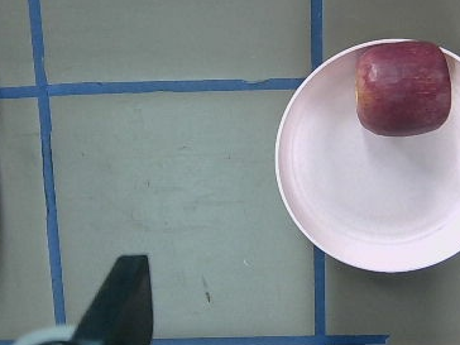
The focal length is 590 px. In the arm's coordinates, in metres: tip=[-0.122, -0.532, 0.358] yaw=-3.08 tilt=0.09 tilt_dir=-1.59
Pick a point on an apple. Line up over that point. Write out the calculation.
Apple: pixel (402, 77)
Where the gripper would land: (304, 125)
Offset right in the picture ~ 0.071 m
Offset up in the picture ~ 0.042 m
Picture right, in the arm's axes = (cos(yaw), sin(yaw)) = (cos(-3.08), sin(-3.08)) = (-0.998, -0.062)
Picture up, in the arm's axes = (-sin(yaw), cos(yaw)) = (0.062, -0.998)
Move = offset right * picture right + offset up * picture up = 0.071 * (-0.998, -0.062) + 0.042 * (0.062, -0.998) = (-0.068, -0.046) m
New position = tip + move = (-0.122, -0.532) + (-0.068, -0.046) = (-0.190, -0.578) m
Length of the move = sqrt((-0.068)**2 + (-0.046)**2) = 0.082 m
Lined up before the move (within 0.02 m)? 0.082 >= 0.02, so no
